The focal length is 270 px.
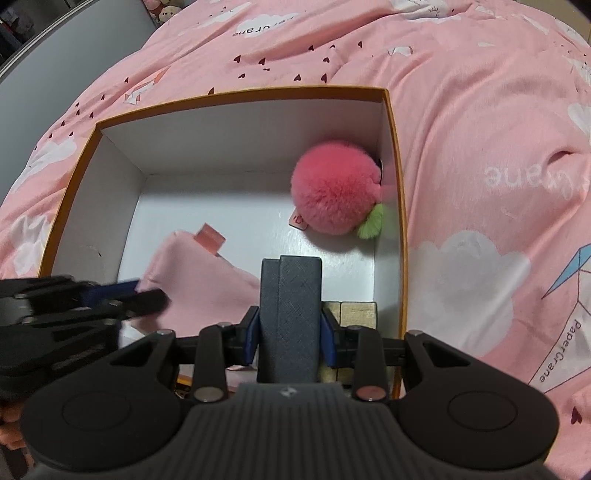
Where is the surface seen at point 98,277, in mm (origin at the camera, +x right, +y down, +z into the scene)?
(-218, 34, 259)

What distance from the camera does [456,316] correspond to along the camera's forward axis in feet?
0.576

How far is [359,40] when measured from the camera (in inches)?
14.74

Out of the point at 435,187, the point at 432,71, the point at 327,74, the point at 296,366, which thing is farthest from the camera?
the point at 327,74

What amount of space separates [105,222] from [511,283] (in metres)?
0.393

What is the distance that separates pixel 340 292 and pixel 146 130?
25.6cm

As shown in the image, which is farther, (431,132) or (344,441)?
(431,132)

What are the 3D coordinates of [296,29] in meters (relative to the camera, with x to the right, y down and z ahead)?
(0.012, -0.399, 0.389)

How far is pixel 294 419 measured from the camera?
0.152 ft

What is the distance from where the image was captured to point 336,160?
0.219m

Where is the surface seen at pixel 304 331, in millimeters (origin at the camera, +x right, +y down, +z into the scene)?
(7, 41, 131)

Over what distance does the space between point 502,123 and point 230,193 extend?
0.285 meters

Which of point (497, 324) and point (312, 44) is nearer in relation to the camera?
point (497, 324)

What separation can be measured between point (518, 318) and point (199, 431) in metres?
0.197

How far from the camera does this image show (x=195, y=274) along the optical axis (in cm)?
19.9

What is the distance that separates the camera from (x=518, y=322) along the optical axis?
0.136 meters

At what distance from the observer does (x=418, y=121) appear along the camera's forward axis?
0.227 meters

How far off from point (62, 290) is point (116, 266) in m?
0.149

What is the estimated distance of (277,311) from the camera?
0.443 feet

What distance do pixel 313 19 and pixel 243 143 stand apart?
366 mm

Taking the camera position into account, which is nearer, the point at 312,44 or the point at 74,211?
the point at 74,211

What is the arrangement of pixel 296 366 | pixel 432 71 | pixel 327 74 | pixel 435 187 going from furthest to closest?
pixel 327 74
pixel 432 71
pixel 435 187
pixel 296 366

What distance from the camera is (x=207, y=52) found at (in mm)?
450
